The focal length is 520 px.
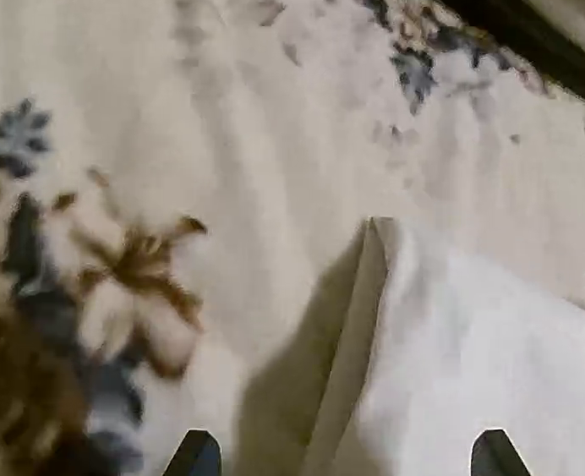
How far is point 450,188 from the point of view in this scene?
26.3 centimetres

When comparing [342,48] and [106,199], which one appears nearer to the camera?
[106,199]

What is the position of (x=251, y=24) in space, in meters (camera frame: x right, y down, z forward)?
(-0.022, -0.107, 0.242)

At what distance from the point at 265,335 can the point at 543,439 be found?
15.4 cm

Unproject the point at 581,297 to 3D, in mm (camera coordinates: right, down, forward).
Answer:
(178, 33, 284)

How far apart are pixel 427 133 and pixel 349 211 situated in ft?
0.247

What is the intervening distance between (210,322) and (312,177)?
80mm

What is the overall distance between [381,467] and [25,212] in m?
0.166

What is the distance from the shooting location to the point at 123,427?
16.5 cm

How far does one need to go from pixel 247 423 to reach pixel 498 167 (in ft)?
0.669

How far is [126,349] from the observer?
0.573 ft

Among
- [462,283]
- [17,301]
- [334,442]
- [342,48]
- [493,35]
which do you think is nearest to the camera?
[17,301]

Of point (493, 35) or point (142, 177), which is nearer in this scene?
point (142, 177)

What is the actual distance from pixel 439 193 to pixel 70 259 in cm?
17.8

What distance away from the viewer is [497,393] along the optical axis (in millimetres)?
218

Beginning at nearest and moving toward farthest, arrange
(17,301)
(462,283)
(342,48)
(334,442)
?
(17,301) < (334,442) < (462,283) < (342,48)

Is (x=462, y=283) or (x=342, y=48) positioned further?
(x=342, y=48)

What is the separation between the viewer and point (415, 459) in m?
0.188

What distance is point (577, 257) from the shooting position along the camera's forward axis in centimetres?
29.4

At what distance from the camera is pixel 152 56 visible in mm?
214

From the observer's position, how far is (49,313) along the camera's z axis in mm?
167

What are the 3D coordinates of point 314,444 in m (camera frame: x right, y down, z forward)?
(0.008, 0.081, 0.192)

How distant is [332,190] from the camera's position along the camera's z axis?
0.761 feet
